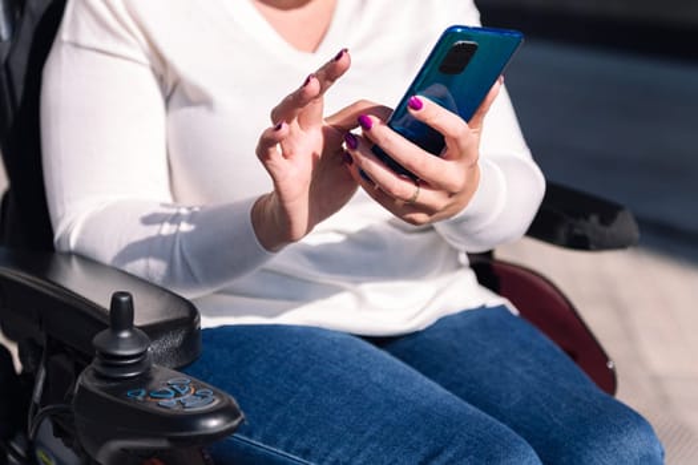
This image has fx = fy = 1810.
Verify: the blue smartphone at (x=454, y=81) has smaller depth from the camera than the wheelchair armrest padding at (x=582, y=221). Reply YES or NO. YES.
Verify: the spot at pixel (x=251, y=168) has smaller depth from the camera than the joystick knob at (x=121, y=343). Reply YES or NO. NO.
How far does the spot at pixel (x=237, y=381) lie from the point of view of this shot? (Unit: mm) 1688mm.
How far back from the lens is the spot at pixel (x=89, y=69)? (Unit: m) 1.753m.
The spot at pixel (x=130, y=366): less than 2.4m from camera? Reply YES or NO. YES.
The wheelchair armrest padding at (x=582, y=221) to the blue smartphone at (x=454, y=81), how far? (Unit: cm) 41.3cm.
